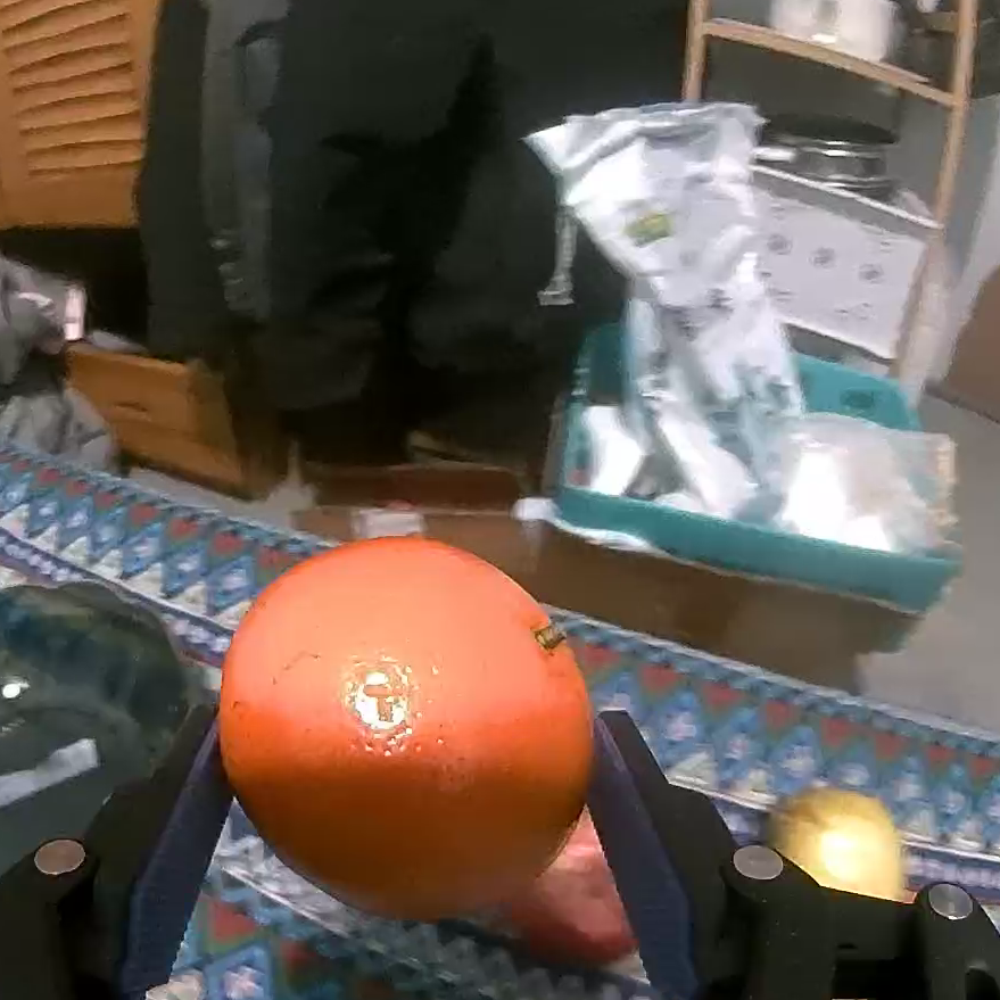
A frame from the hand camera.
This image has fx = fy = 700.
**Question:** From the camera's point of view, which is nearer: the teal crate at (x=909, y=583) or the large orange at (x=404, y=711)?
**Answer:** the large orange

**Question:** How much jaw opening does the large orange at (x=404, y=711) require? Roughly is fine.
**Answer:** roughly 0.06 meters

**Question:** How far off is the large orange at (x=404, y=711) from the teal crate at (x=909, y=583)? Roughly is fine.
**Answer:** roughly 0.54 meters

